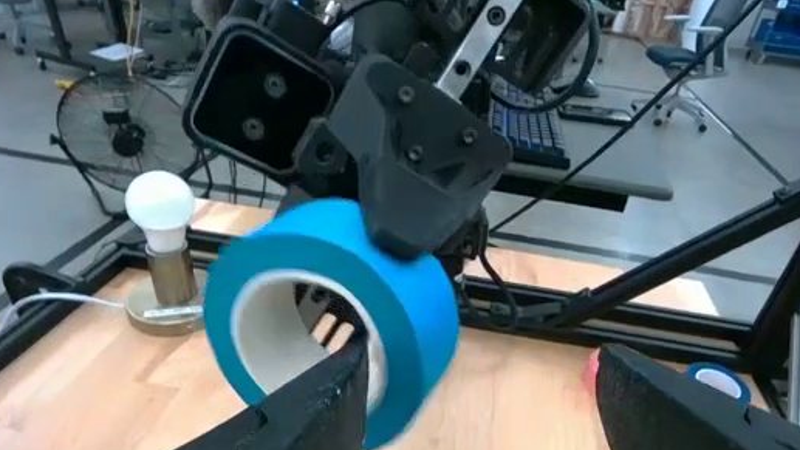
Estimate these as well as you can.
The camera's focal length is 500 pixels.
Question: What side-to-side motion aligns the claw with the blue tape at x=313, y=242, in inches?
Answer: left by 1.4

